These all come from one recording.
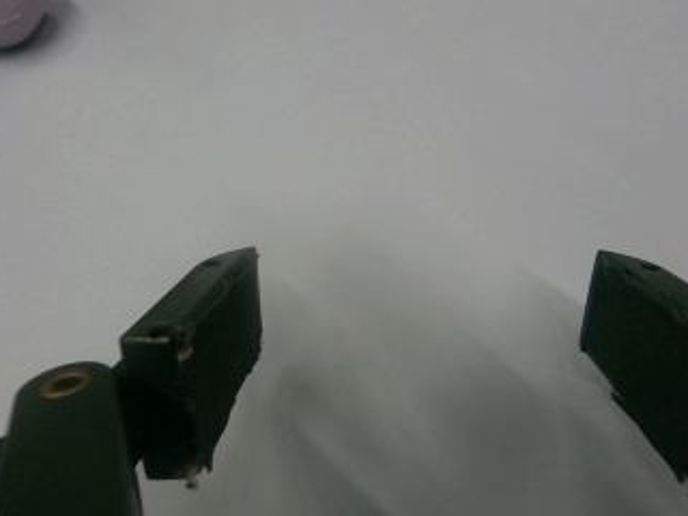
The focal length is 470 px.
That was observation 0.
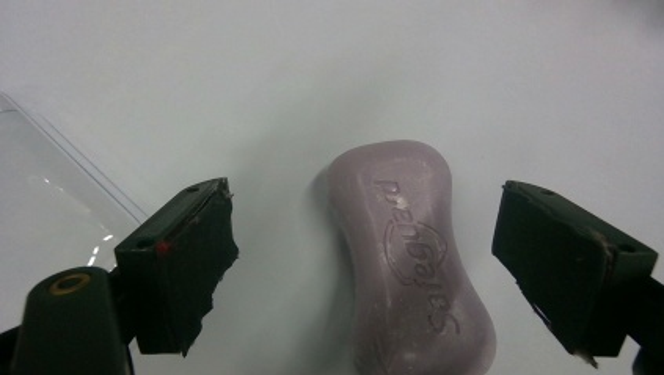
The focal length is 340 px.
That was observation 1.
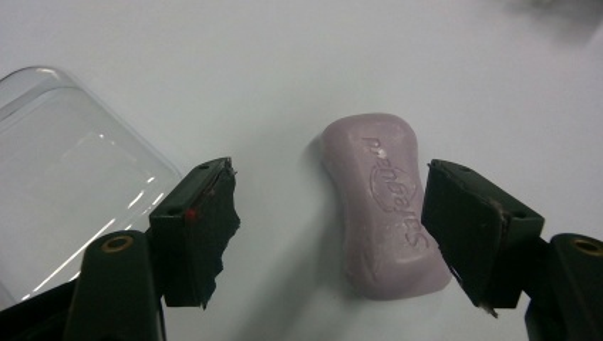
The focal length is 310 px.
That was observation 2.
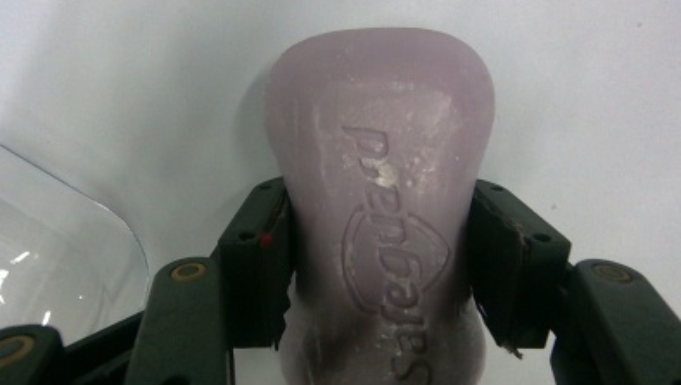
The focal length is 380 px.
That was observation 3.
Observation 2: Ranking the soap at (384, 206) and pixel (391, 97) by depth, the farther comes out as pixel (391, 97).
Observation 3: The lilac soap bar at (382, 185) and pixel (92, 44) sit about 8.8 cm from each other.
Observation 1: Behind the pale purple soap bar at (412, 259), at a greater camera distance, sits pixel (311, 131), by 4.9 cm.
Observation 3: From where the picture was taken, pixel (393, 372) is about 7.9 cm away.
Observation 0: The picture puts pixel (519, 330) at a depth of 12.8 cm.
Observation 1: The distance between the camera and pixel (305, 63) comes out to 18.2 cm.
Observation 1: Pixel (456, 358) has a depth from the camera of 11.1 cm.
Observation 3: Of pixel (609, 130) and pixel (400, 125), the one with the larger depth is pixel (609, 130).
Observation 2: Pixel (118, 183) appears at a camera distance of 17.1 cm.
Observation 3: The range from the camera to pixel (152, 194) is 10.8 cm.
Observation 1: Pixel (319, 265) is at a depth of 14.9 cm.
